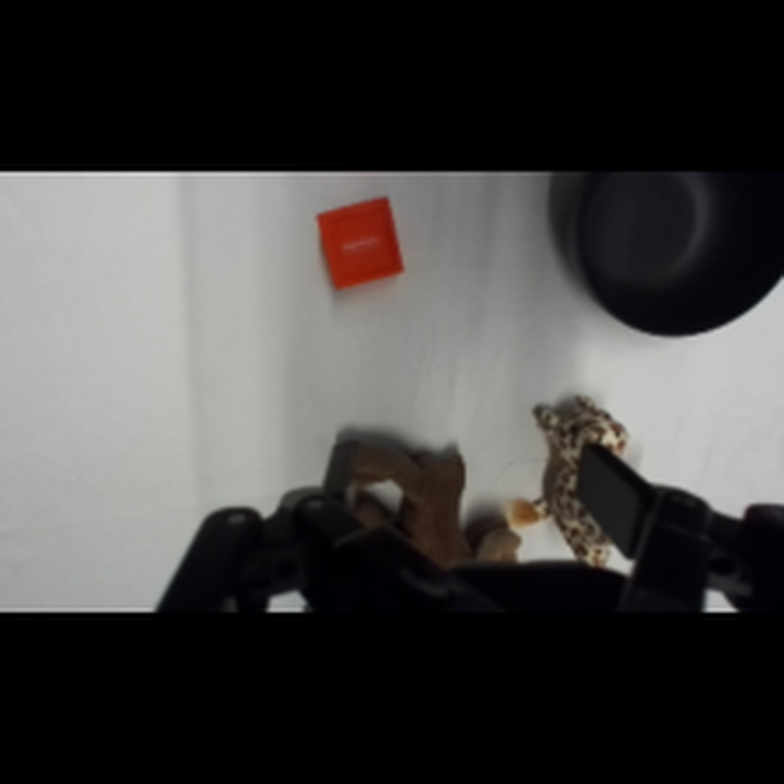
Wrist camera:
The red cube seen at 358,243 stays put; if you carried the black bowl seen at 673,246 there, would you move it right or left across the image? left
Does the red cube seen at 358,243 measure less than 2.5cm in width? No.
